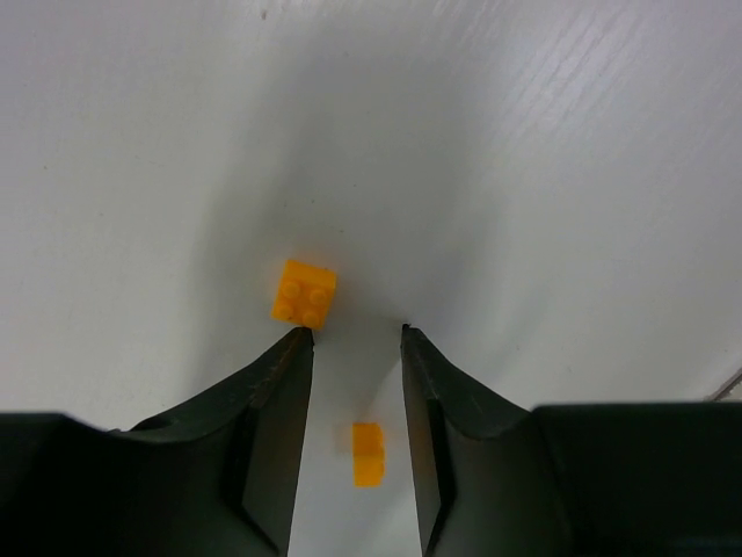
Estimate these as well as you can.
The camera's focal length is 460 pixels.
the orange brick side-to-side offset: Left: 1.4 centimeters.
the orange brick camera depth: 13.6 centimeters.
